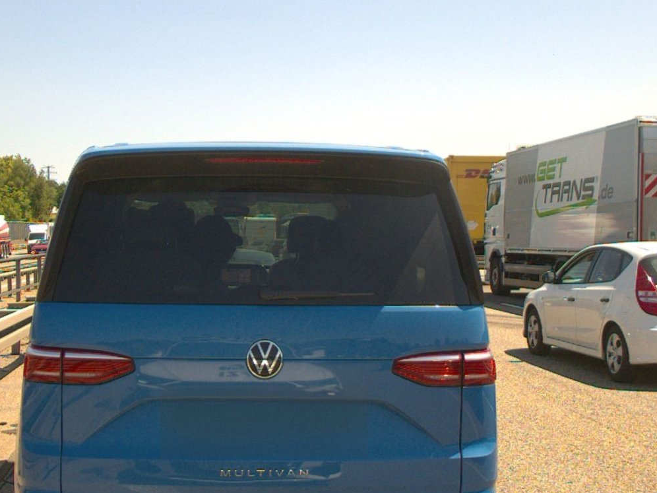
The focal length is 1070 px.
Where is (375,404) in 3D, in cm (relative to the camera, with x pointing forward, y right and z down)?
(384, 16, 54)

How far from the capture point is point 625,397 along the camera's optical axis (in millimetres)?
10710

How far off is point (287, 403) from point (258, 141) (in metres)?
1.14

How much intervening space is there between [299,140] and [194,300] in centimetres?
93

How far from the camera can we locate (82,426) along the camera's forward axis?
375 cm

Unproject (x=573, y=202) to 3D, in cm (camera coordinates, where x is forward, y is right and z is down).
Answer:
(2367, 527, -92)

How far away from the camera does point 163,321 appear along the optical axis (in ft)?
12.2

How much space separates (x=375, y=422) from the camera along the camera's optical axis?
3.84 m

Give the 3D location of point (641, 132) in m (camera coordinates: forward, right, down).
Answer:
(20.40, 5.78, -2.03)

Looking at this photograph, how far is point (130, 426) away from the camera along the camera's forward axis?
3.76m

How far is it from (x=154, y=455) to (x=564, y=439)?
17.3 feet

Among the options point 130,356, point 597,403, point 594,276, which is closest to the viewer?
point 130,356

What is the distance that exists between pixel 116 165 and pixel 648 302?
895 centimetres

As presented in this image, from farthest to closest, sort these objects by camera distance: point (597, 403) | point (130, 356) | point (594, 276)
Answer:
point (594, 276), point (597, 403), point (130, 356)

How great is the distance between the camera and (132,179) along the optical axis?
3.83 m

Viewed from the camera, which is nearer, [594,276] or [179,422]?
[179,422]

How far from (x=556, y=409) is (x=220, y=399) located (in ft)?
21.6

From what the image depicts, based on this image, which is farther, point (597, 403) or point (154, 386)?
point (597, 403)

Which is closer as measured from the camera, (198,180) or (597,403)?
(198,180)

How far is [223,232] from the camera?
3.84 m

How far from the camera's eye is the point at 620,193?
21.2m

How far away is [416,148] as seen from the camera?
14.2 feet

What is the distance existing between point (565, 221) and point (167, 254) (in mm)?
21173
